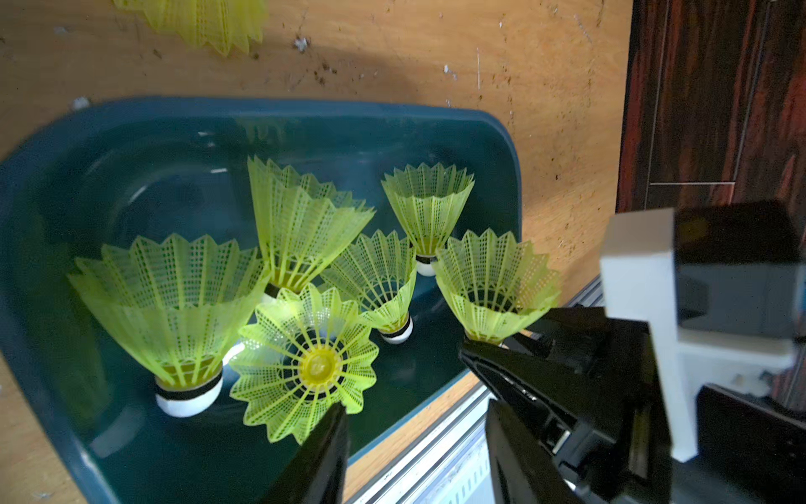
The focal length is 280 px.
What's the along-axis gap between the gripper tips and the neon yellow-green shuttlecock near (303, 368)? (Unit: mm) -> 50 millimeters.
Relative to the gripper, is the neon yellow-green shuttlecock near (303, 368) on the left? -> Yes.
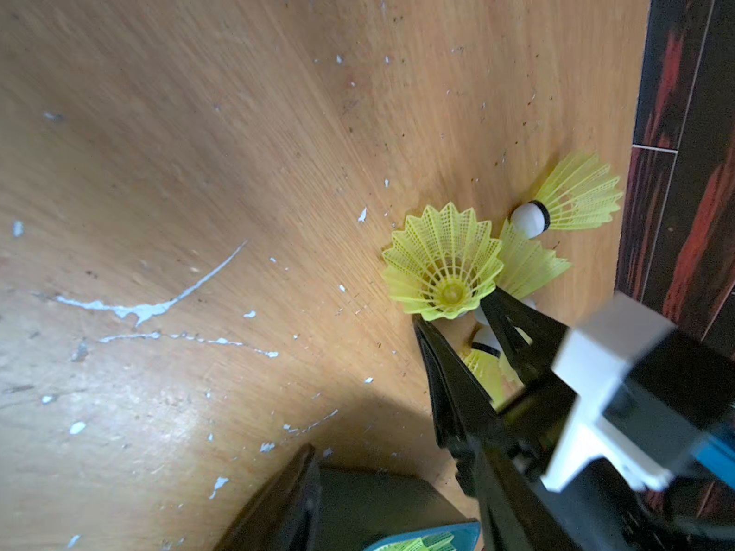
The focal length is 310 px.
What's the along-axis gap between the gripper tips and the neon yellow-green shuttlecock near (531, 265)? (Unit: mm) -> 165 millimeters.
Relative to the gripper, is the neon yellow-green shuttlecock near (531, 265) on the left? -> No.
